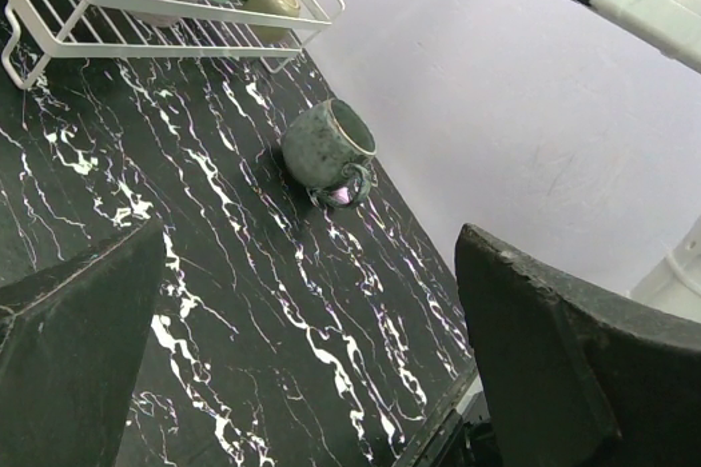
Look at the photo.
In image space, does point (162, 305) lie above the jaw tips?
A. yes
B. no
B. no
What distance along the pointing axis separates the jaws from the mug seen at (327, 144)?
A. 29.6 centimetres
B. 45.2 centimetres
A. 29.6 centimetres
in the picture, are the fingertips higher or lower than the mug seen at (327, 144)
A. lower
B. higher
A. lower
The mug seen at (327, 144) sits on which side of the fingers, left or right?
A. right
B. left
A. right
